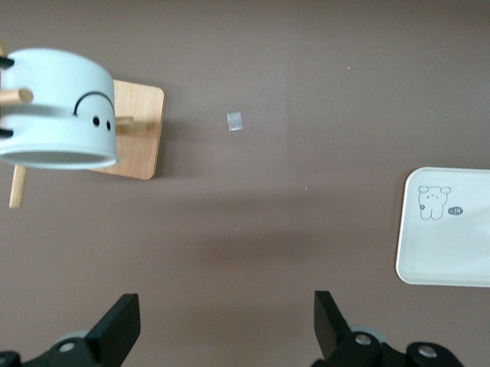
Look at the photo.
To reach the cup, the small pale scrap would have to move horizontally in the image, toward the left.
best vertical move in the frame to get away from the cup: down
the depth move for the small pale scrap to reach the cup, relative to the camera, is closer
